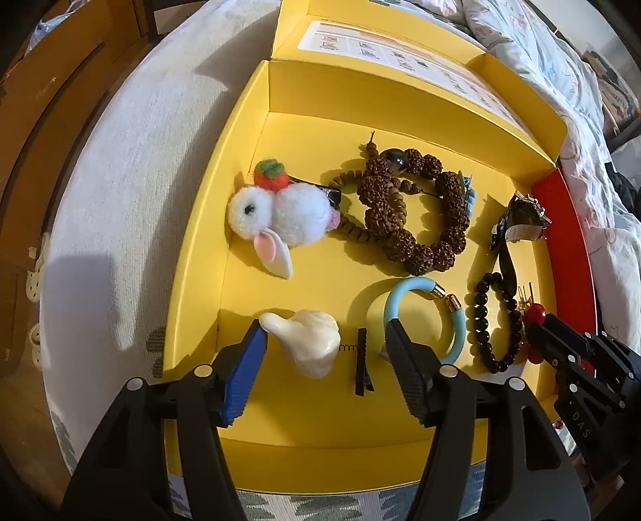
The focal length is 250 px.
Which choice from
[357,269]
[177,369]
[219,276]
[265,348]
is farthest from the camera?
[357,269]

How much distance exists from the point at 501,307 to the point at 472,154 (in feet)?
0.503

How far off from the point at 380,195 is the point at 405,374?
0.324ft

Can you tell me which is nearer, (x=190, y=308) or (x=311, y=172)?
(x=190, y=308)

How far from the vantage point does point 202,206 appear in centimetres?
9.5

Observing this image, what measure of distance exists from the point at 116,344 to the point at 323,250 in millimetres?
150

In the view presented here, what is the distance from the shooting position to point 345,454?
0.111 metres

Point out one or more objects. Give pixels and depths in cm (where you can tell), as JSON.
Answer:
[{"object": "cream figure hair clip", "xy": [309, 341], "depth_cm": 10.4}, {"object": "open yellow box", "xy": [192, 281], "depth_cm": 9.4}, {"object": "brown seed bracelet", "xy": [413, 213]}, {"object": "blue bangle", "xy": [425, 317]}, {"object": "white pom-pom rabbit clip", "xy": [277, 217], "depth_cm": 12.4}]

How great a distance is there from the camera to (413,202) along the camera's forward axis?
6.80 inches

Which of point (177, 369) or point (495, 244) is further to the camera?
point (495, 244)

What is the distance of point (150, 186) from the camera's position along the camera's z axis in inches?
5.36

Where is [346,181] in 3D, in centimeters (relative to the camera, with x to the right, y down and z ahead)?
(1.7, -5.6, 16.6)

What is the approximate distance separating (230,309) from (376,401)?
10.1 cm

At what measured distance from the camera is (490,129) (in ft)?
0.553

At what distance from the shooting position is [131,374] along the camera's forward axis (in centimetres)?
10.8

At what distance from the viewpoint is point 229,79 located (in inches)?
6.59

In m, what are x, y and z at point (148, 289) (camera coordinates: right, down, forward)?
(-0.105, 0.017, 0.123)

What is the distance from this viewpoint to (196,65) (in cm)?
17.1
